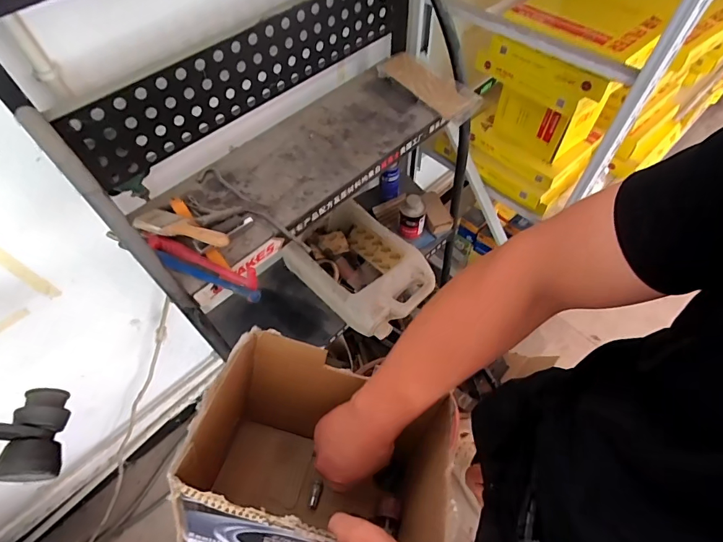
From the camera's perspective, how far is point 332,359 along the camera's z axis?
125.0 centimetres

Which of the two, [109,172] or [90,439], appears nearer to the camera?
[109,172]

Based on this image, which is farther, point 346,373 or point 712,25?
point 712,25

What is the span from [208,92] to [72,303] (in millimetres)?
491

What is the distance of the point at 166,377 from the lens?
117.7 centimetres

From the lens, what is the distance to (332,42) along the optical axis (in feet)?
2.488

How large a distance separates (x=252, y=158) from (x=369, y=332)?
41.7 cm

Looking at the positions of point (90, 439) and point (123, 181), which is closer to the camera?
point (123, 181)

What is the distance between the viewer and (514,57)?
0.888 meters

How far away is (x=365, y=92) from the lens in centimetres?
87.3

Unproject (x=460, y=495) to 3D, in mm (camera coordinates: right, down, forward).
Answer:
(283, 640, 1188)

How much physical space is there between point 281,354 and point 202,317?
0.217m

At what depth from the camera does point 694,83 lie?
130.5 centimetres

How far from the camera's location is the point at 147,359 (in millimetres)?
1057

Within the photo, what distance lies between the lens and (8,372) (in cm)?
77.8

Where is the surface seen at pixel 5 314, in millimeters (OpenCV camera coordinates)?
(-616, 74, 722)

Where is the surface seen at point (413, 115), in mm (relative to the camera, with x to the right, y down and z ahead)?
(100, -301, 807)

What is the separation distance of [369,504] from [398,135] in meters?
0.600

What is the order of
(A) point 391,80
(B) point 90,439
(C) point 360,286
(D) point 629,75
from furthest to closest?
1. (B) point 90,439
2. (C) point 360,286
3. (A) point 391,80
4. (D) point 629,75

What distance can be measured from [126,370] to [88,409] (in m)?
0.128

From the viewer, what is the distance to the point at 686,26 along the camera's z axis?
0.604 metres

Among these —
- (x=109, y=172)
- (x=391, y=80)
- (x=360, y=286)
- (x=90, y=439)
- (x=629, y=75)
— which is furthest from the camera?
(x=90, y=439)

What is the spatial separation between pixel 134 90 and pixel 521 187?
2.788 feet
